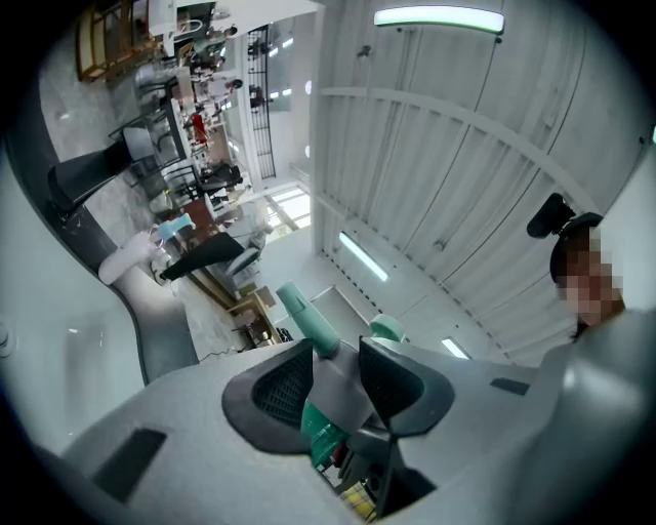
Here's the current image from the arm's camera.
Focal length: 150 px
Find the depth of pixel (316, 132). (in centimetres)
218.8
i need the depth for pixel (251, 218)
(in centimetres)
163.6
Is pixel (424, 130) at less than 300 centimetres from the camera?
yes
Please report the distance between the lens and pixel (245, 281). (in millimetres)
3887
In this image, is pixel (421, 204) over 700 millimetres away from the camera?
yes
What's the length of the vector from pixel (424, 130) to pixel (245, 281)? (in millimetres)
4705
